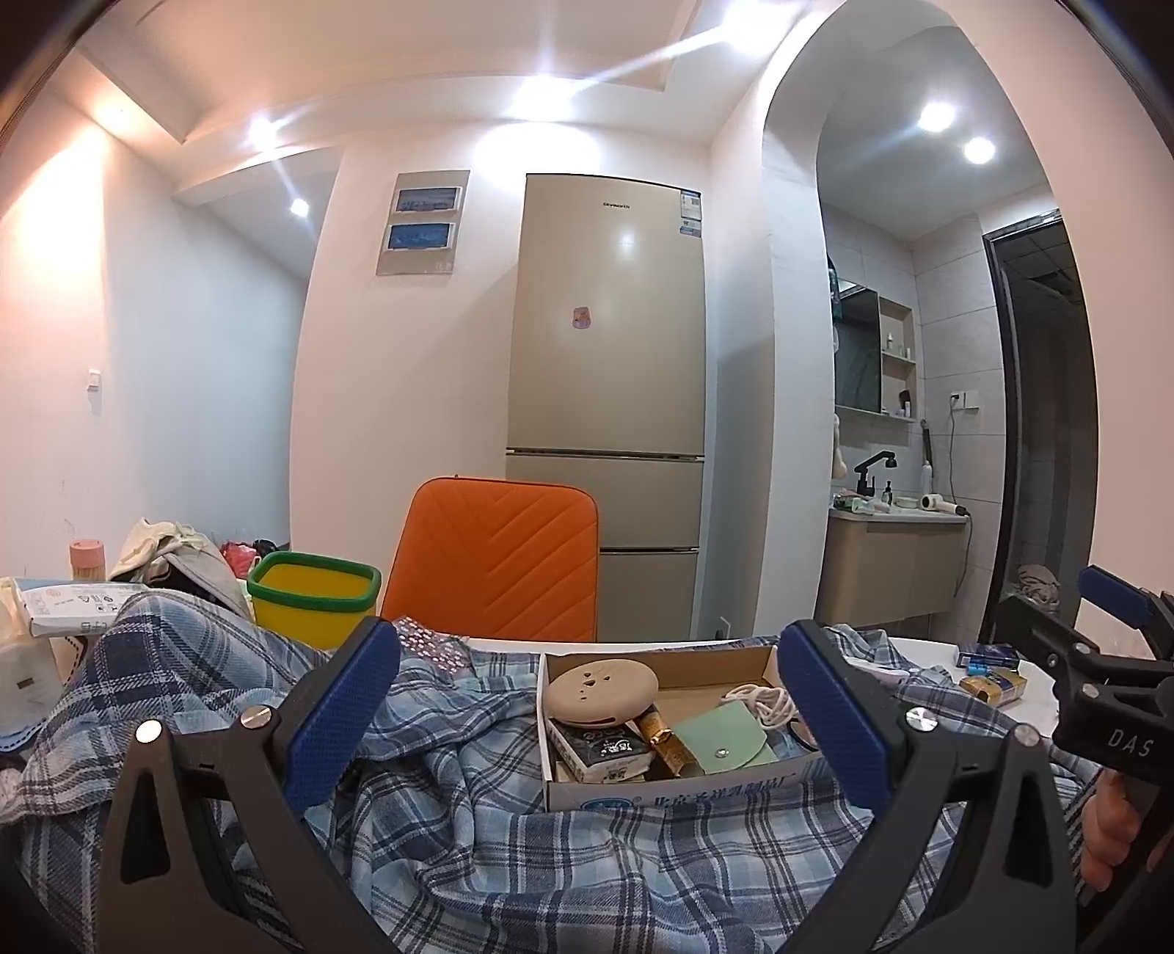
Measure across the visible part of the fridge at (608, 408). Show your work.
Real size ≈ 51.0 cm
Endpoints: (509, 405), (704, 412)
Size in pixels = √((704 − 509)² + (412 − 405)²) = 195 px
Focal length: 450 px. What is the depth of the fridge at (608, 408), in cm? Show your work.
Distance = focal length × real size / size in pixels = 450 × 51.0 / 195 = 117.7 cm
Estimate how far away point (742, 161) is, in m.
1.312
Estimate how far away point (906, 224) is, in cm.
160.7
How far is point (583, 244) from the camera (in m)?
1.084
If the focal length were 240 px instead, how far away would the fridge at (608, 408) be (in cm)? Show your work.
Distance = focal length × real size / size in pixels = 240 × 51.0 / 195 = 62.8 cm
